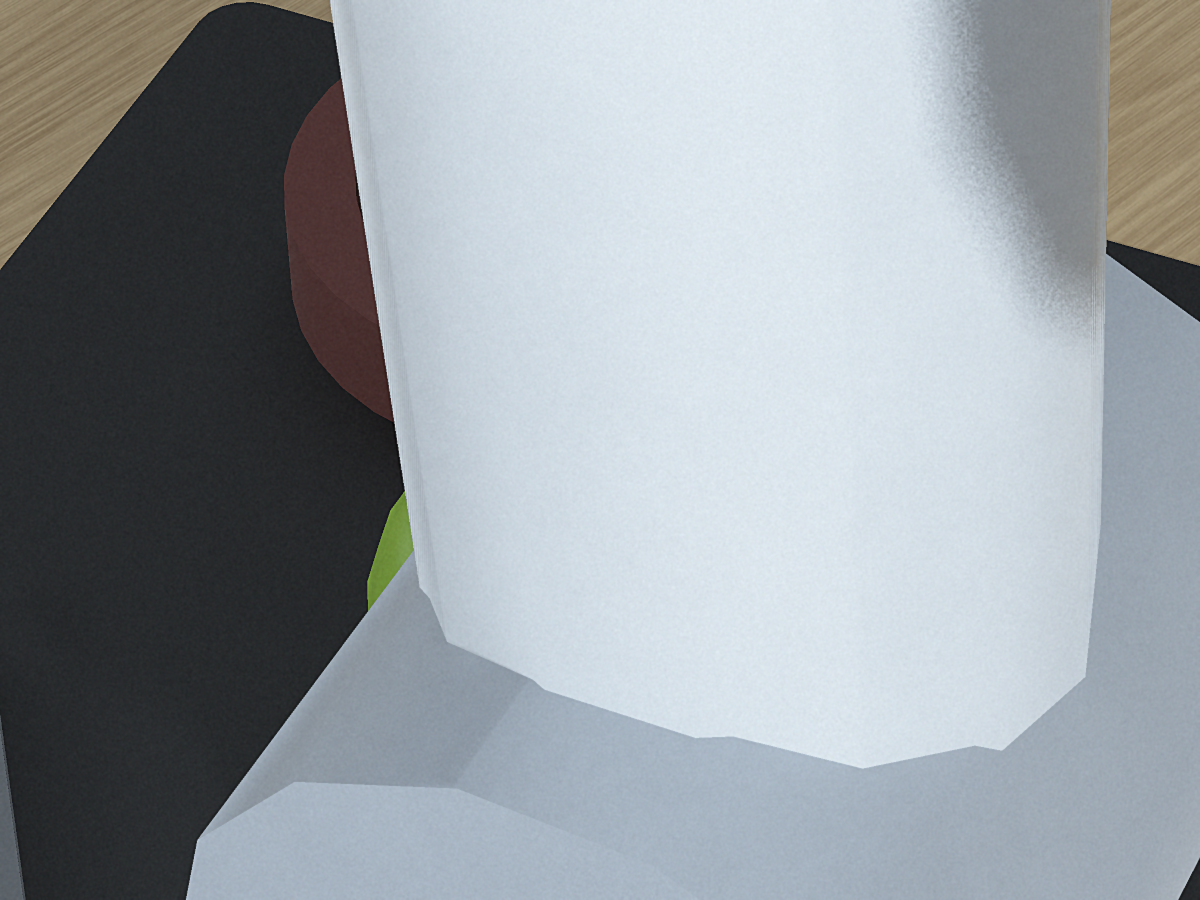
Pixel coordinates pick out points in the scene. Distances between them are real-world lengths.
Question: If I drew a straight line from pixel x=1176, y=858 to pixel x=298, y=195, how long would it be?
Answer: About 309 mm

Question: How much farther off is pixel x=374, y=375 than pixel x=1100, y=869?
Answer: About 271 mm

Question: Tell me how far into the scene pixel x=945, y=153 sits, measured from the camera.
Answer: About 376 mm

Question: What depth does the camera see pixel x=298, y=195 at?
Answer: About 734 mm

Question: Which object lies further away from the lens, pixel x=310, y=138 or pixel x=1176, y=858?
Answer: Pixel x=310, y=138

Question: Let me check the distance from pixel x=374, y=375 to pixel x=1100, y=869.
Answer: About 296 mm

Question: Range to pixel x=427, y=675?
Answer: About 441 mm

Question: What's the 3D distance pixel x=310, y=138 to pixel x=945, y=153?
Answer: About 381 mm

